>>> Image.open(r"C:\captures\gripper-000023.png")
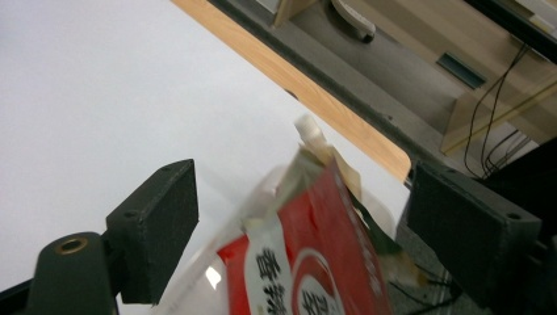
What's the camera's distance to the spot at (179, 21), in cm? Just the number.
48

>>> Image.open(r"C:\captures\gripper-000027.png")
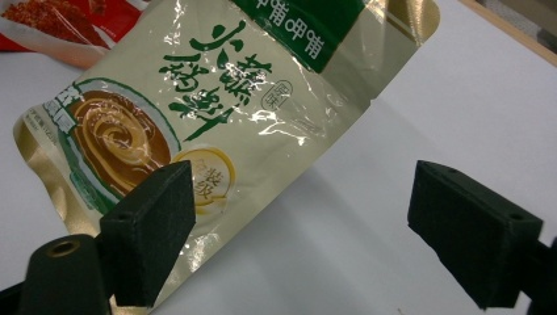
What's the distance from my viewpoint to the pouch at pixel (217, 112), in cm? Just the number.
13

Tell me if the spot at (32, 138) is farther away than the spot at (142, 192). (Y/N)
Y

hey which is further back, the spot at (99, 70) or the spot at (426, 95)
spot at (426, 95)

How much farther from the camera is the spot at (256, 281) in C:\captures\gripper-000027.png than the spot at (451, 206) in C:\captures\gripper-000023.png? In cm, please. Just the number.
5

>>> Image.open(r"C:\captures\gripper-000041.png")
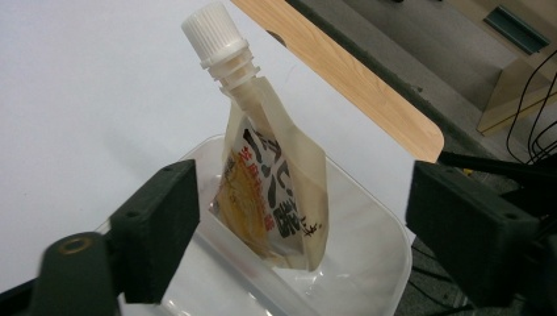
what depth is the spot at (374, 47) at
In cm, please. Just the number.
135

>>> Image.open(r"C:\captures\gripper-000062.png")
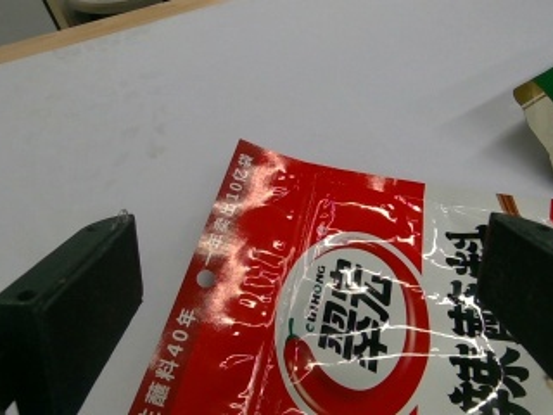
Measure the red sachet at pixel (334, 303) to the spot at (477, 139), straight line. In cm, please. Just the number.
15

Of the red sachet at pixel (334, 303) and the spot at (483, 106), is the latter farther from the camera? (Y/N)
Y

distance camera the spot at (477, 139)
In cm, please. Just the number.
23

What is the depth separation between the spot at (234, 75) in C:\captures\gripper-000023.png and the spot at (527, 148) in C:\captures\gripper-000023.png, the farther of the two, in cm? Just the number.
90

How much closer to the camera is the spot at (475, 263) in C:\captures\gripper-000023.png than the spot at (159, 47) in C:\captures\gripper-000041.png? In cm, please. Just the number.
21

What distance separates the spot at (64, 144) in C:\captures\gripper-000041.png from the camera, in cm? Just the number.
22

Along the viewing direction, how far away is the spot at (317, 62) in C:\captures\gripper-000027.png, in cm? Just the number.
13

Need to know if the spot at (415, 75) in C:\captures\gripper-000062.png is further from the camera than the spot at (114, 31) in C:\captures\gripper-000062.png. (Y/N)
N

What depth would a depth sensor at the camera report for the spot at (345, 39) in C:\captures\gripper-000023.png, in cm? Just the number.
176

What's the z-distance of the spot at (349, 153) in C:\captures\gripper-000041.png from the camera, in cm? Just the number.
29

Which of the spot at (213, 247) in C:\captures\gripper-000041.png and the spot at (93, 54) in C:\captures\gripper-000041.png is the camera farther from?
spot at (93, 54) in C:\captures\gripper-000041.png

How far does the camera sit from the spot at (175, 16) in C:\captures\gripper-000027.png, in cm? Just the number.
15

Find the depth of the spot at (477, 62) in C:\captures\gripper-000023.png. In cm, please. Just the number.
118

